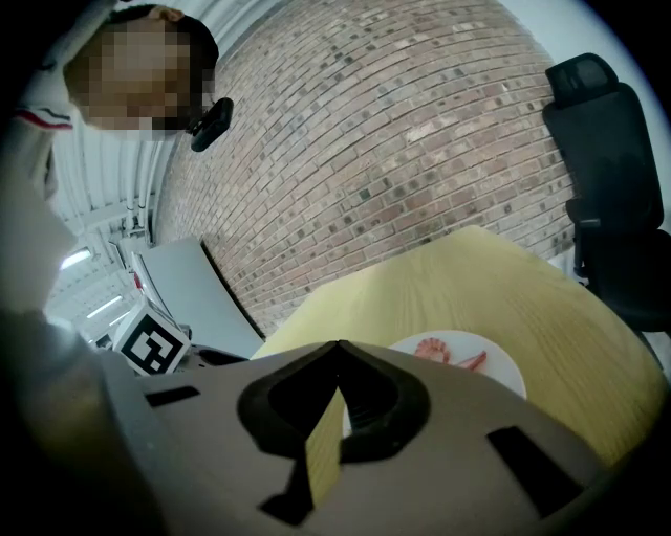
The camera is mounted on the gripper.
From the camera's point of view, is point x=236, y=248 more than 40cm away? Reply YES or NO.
YES

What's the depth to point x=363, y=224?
~69cm

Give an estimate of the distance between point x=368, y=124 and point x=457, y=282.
~66cm

